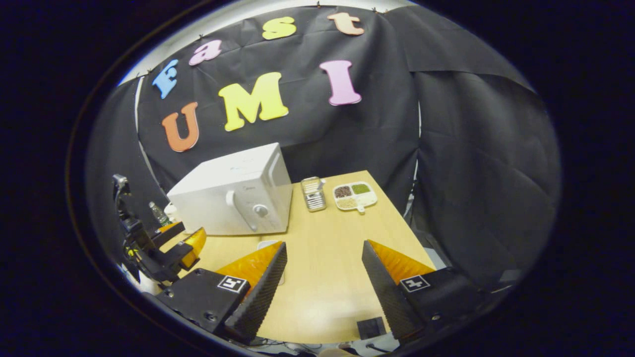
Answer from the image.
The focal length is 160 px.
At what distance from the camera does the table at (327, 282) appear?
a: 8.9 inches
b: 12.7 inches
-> b
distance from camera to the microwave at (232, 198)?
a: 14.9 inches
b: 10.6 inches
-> a
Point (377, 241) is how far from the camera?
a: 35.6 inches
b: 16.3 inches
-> b
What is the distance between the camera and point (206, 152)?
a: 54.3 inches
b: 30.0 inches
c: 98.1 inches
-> b
